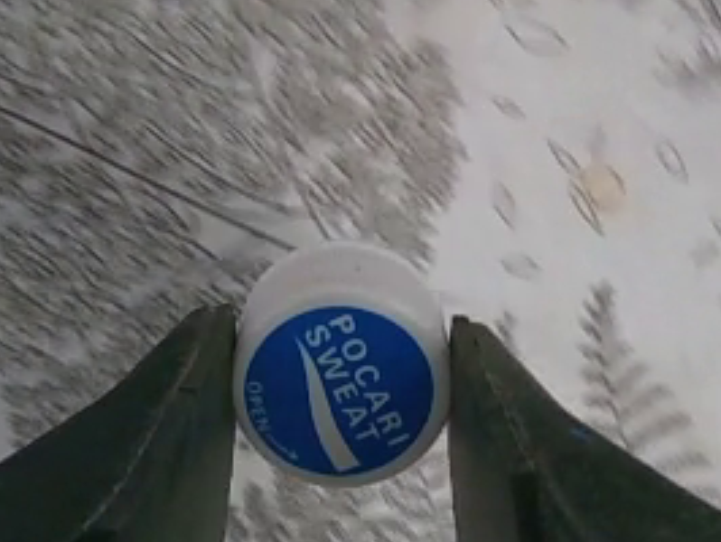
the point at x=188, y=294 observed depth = 19.5 cm
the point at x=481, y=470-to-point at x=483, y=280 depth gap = 8.8 cm
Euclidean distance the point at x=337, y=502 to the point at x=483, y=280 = 5.1 cm
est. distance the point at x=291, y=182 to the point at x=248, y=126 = 1.3 cm
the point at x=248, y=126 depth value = 19.0 cm
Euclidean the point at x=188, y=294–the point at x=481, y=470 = 9.4 cm
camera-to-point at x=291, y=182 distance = 19.3 cm
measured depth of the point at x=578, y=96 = 19.6 cm
